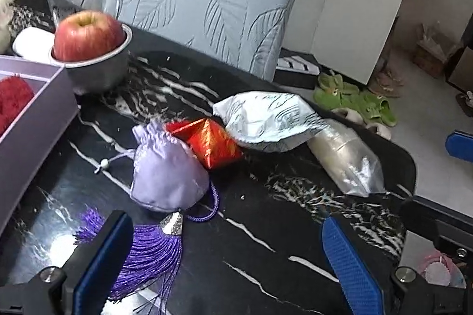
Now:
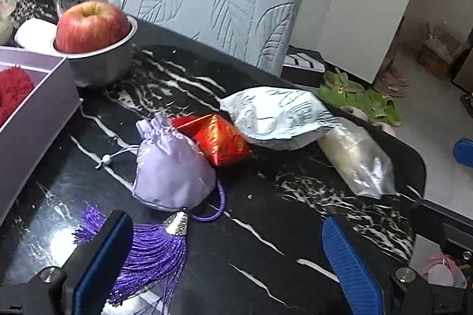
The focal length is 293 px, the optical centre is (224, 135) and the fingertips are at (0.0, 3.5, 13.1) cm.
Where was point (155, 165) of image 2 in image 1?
[150, 169]
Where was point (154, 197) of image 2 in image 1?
[150, 199]
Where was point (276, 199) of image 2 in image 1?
[268, 199]
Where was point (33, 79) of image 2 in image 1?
[32, 88]
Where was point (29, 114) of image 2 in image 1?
[30, 121]
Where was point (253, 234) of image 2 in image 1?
[246, 233]
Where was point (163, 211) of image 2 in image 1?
[159, 212]
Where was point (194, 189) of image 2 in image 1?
[188, 191]
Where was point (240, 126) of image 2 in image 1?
[231, 130]
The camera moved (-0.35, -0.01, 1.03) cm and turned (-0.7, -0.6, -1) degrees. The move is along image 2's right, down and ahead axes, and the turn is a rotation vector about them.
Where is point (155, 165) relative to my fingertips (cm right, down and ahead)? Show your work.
In image 1: (150, 169)
Lens distortion: small
Corrected for the turn = (150, 169) rotated by (0.7, 0.6, 1) degrees = (153, 164)
Shift in x = 153 - 155 = -2 px, too small to triangulate
Depth by eye ≈ 19.4 cm
Right of the camera = (x - centre x) × depth / focal length = (155 - 224) × 19.4 / 293 = -4.6 cm
Down from the camera = (y - centre y) × depth / focal length = (165 - 135) × 19.4 / 293 = 2.0 cm
Offset = (right, down, depth) - fingertips = (-4.6, 2.0, 19.4) - (0.0, 3.5, 13.1) = (-4.6, -1.5, 6.3) cm
Between the fingers? no
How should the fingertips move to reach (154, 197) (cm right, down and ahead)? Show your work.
In image 1: (150, 199)
Lens distortion: small
Corrected for the turn = (150, 199) rotated by (0.7, 0.6, 1) degrees = (152, 194)
Shift in y = 194 - 197 = -3 px, too small to triangulate
Depth by eye ≈ 19.2 cm
Right of the camera ≈ -4.8 cm
Down from the camera ≈ 4.2 cm
Offset = (right, down, depth) - fingertips = (-4.8, 4.2, 19.2) - (0.0, 3.5, 13.1) = (-4.8, 0.7, 6.1) cm
Between the fingers? no
